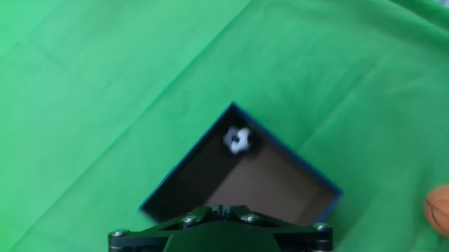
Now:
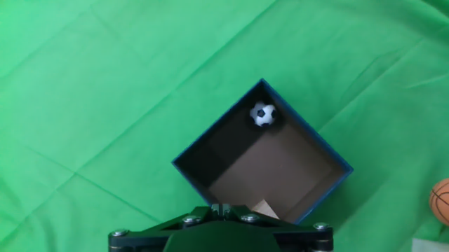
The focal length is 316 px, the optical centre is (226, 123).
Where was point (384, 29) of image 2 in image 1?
[355, 35]
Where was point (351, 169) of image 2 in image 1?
[341, 192]
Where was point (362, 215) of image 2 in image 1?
[356, 238]
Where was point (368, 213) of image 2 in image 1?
[362, 235]
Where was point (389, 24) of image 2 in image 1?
[360, 29]
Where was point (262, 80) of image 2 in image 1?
[233, 103]
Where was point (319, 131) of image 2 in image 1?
[299, 151]
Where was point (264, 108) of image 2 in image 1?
[239, 133]
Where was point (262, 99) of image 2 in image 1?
[235, 123]
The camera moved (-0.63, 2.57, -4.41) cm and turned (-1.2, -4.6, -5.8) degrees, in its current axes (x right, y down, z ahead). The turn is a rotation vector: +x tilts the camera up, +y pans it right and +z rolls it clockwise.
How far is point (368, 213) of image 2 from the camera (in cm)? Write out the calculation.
In image 1: (362, 235)
Lens distortion: small
Corrected for the turn = (362, 235) rotated by (1.2, 4.6, 5.8) degrees = (380, 246)
Disparity in y = 246 - 213 = 33 px
Pixels from centre = 246 - 123 = 123 px
Depth = (focal length * move down - pixels from centre * move ahead) / disparity = (316 * 2.57 - 123 * (-4.41)) / 33 = (812.12 - (-542.43)) / 33 = 1354.55 / 33 = 41.0 cm
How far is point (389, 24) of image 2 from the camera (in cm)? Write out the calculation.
In image 1: (360, 29)
Lens distortion: small
Corrected for the turn = (360, 29) rotated by (1.2, 4.6, 5.8) degrees = (402, 34)
Disparity in x = 402 - 389 = 13 px
Pixels from centre = 402 - 226 = 176 px
Depth = (focal length * move right - pixels from centre * move ahead) / disparity = (316 * (-0.63) - 176 * (-4.41)) / 13 = (-199.08 - (-776.16)) / 13 = 577.08 / 13 = 44.4 cm
